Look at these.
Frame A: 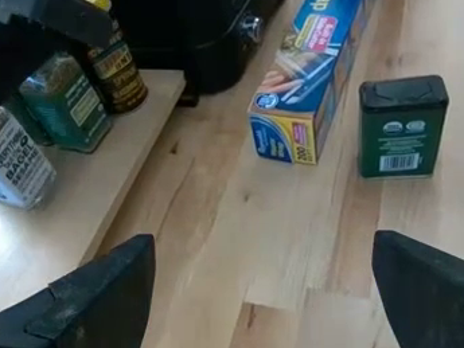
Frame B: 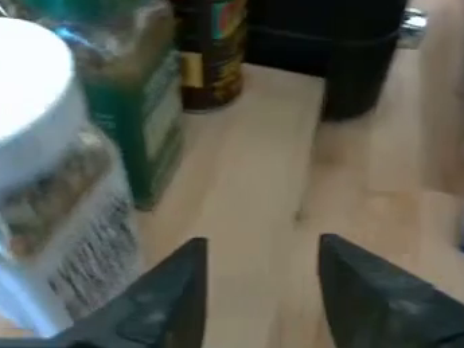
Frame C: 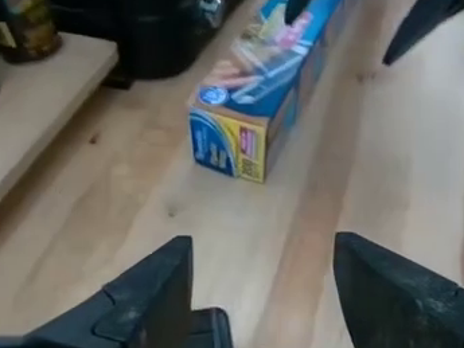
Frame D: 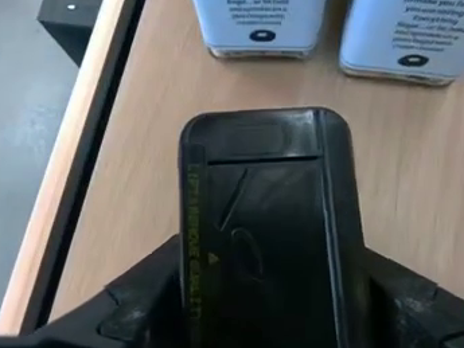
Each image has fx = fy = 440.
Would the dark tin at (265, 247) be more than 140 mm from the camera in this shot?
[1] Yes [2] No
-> 2
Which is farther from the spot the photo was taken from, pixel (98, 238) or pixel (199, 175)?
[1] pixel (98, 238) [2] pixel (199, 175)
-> 1
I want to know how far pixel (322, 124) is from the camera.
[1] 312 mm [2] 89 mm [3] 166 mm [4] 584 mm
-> 2
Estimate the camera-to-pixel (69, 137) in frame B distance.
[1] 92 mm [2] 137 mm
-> 1
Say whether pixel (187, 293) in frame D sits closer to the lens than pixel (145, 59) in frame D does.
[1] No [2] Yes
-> 2
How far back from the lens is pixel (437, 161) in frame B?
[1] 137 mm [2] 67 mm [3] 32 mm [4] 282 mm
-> 4
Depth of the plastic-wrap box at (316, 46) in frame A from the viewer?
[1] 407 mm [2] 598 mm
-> 1
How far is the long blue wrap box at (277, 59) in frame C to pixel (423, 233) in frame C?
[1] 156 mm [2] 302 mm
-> 1
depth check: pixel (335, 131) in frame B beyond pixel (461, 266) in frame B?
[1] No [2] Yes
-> 2
